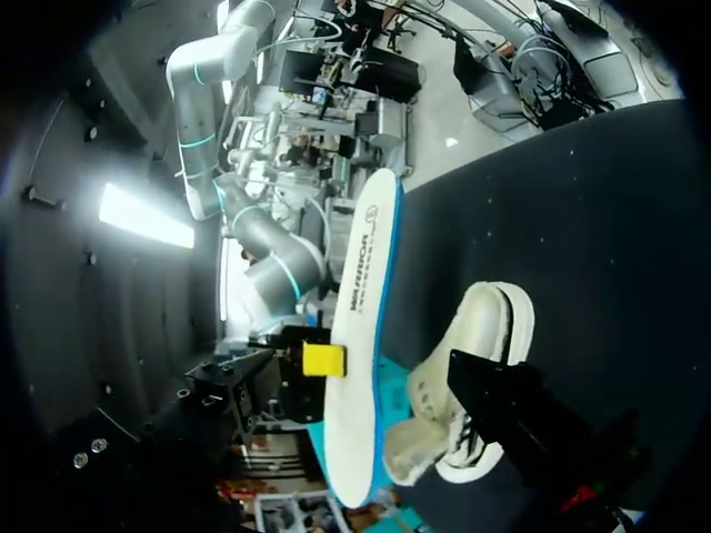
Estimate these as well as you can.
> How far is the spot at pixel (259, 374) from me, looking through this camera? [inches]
About 3 inches.
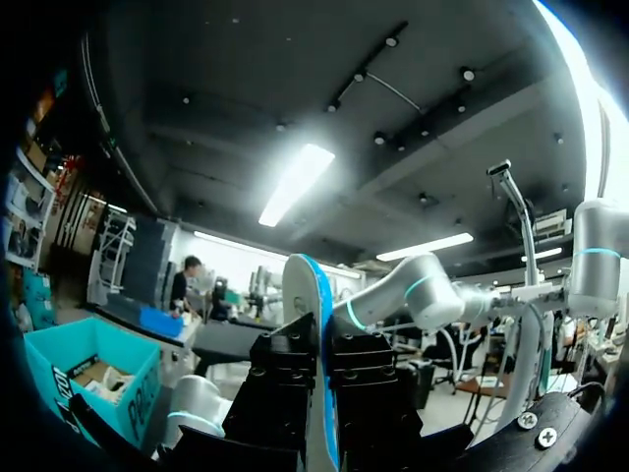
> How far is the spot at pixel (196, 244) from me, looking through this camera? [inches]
About 170 inches.
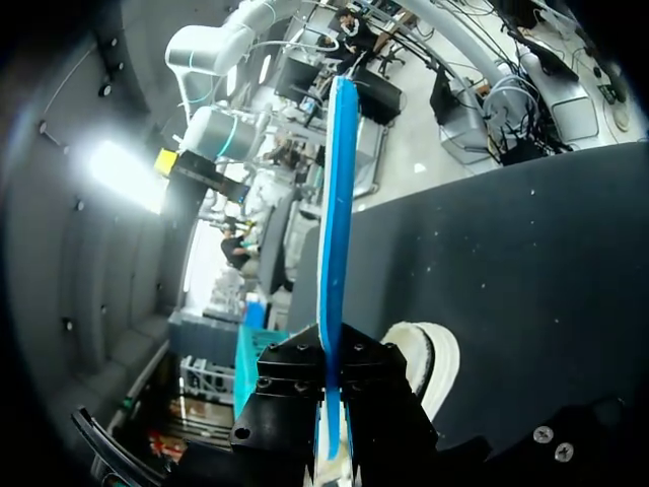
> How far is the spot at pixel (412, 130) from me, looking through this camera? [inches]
About 59 inches.
